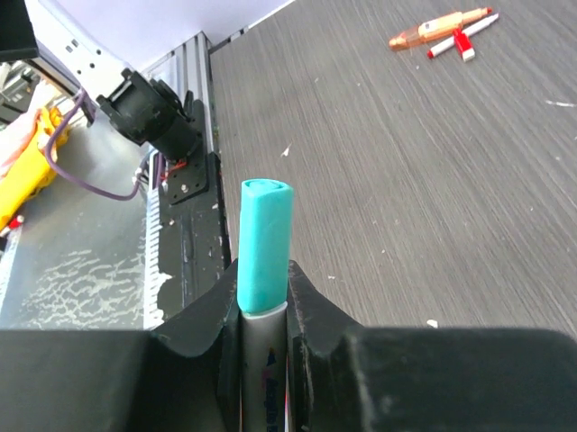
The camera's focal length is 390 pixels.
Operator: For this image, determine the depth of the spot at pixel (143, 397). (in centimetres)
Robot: Somewhere near 3.7 cm.
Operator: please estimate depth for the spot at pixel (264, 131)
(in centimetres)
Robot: It's 55.1 cm away.
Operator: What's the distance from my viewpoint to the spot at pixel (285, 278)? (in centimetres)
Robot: About 9.3 cm.
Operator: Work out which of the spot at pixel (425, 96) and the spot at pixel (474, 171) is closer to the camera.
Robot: The spot at pixel (474, 171) is closer to the camera.
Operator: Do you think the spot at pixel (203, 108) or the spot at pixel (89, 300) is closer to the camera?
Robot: Pretty sure it's the spot at pixel (89, 300).
